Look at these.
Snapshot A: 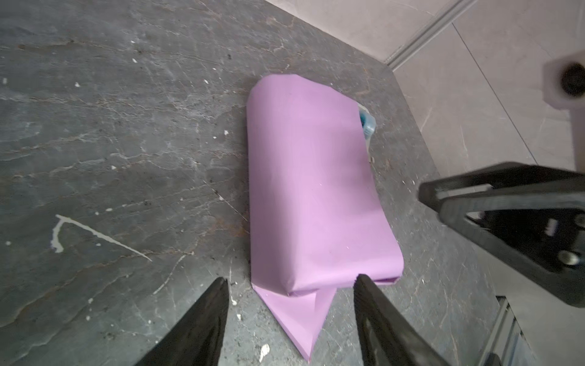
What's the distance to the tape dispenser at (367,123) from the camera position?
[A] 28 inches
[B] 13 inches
B
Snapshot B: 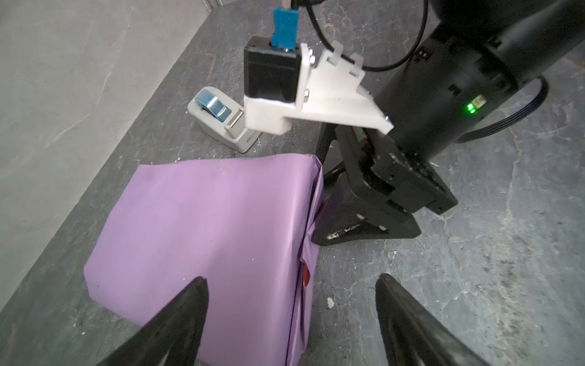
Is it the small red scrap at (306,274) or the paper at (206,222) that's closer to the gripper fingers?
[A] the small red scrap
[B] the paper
A
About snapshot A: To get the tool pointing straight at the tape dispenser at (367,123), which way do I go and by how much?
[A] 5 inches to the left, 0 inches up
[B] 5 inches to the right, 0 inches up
B
